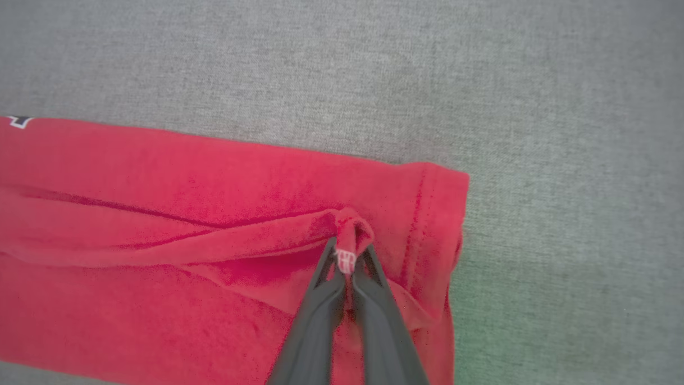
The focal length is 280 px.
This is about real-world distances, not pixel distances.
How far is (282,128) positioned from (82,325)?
0.140 m

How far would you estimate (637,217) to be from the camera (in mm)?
119

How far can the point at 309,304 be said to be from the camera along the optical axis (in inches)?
2.78

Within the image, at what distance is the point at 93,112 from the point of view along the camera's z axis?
156mm

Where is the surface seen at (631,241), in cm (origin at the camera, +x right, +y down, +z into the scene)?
(12.7, 2.1, 11.8)

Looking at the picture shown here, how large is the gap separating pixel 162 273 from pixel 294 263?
6.6cm

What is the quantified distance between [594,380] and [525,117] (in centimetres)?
11.9

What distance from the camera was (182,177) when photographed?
5.23 inches

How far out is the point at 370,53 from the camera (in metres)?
0.143

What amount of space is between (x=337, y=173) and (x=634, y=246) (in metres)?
0.134

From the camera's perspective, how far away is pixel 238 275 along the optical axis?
124 mm

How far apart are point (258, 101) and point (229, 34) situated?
0.152 feet

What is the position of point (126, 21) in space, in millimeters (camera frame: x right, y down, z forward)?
(-132, -105, 165)

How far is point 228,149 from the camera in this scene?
133 millimetres

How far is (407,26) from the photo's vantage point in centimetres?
14.4

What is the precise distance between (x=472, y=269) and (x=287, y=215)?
8.5cm

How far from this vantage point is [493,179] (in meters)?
0.127

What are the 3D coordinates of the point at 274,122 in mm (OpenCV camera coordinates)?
(-34, -36, 141)
